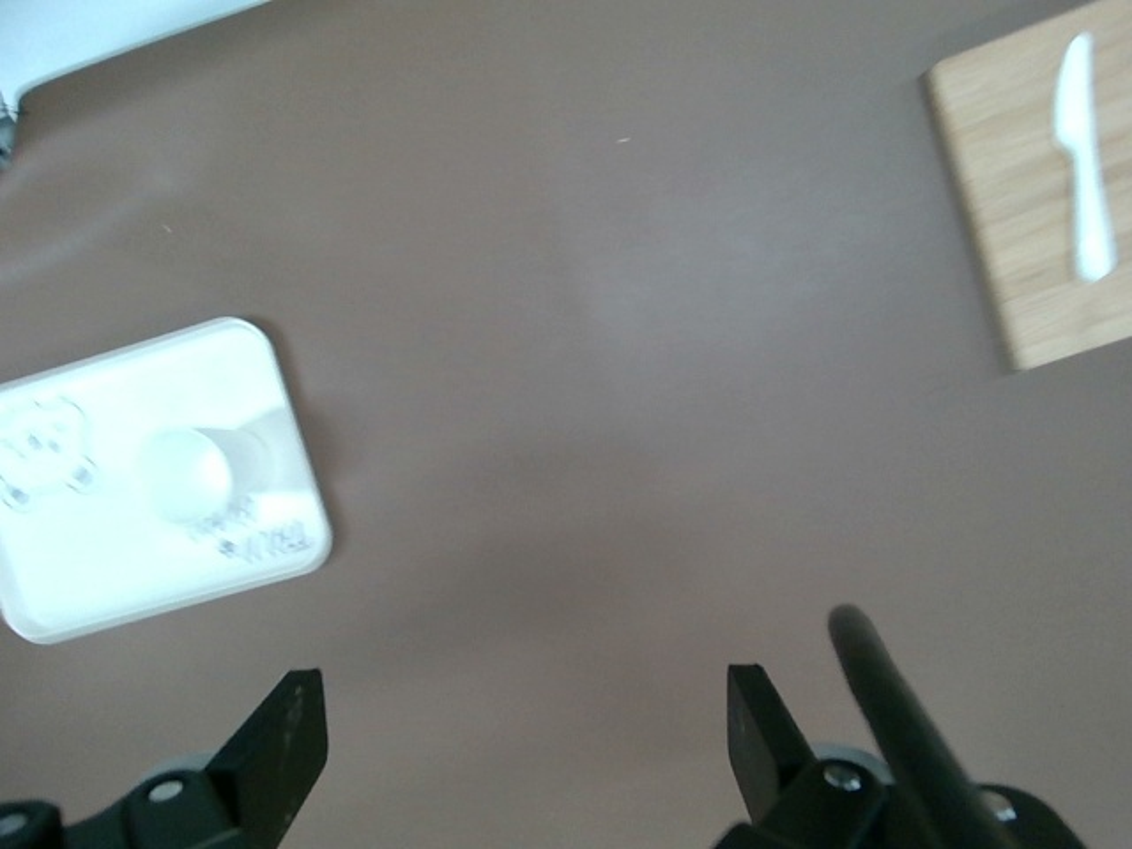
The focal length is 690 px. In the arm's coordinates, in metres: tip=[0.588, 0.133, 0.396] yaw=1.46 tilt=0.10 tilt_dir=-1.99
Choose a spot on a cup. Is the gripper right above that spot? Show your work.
Cup: at (186, 471)
Where the gripper would land: (598, 458)
Offset right in the image ≈ -0.305 m
Offset up in the image ≈ 0.001 m
Image right, in the arm's axes = (cos(yaw), sin(yaw)) = (cos(1.46), sin(1.46)) = (0.111, 0.994)
Image up, in the arm's axes = (-sin(yaw), cos(yaw)) = (-0.994, 0.111)
Move = offset right × image right + offset up × image up = -0.305 × (0.111, 0.994) + 0.001 × (-0.994, 0.111) = (-0.035, -0.303) m
Target = tip + move = (0.588, 0.133) + (-0.035, -0.303) = (0.553, -0.170) m
Length of the move = √((-0.035)² + (-0.303)²) = 0.305 m
Lined up (within 0.02 m)? 0.305 ≥ 0.02, so no
